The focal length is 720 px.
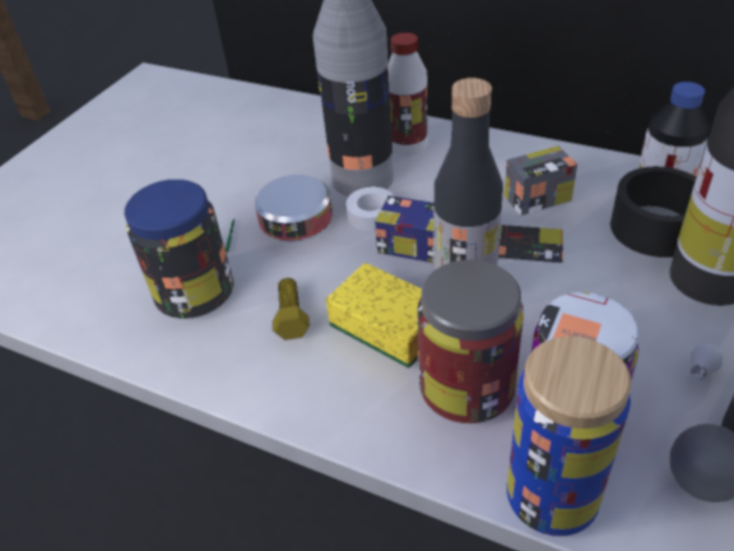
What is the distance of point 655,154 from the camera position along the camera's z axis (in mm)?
771

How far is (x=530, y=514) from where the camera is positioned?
522mm

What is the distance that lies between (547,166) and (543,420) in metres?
0.399

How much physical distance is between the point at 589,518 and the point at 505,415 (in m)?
0.117

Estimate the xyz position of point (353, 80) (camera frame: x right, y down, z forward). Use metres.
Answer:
(-0.014, -0.200, 0.741)

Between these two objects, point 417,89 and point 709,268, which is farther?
point 417,89

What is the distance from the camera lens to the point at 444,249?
64.8 centimetres

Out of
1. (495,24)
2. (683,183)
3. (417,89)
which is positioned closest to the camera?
(683,183)

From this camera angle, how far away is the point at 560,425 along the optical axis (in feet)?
1.456

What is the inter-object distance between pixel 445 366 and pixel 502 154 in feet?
1.340

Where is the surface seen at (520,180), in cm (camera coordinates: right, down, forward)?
(16.6, -10.2, 77.5)

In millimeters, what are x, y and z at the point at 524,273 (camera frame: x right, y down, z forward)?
(161, -2, 735)

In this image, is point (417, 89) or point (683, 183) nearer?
point (683, 183)

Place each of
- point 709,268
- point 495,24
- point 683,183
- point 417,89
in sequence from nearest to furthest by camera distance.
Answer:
point 709,268 < point 683,183 < point 417,89 < point 495,24

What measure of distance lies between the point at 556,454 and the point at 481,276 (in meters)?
0.159

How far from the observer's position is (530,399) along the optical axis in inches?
17.81

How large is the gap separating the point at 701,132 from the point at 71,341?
672 millimetres

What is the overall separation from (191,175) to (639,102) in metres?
0.648

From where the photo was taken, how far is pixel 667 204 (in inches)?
31.06

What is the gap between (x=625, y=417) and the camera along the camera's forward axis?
44.8 cm

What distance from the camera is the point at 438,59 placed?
1147 millimetres

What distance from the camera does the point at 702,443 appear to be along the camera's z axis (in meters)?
0.520

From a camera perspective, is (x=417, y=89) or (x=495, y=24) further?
(x=495, y=24)
